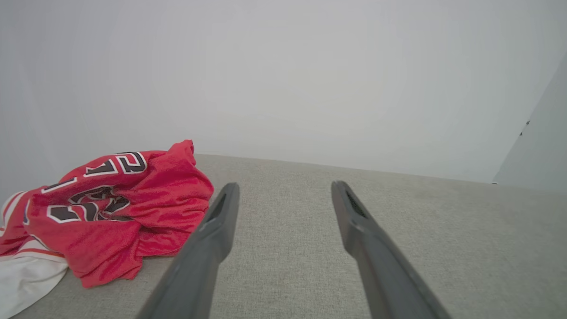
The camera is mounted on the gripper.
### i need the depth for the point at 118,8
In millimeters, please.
471 mm

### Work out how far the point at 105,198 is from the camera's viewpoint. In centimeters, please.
24.2 cm

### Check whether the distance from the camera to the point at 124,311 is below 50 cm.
yes

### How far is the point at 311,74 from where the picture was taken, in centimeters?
54.2 cm

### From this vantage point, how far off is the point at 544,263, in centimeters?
26.5 cm

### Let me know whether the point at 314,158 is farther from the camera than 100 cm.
no

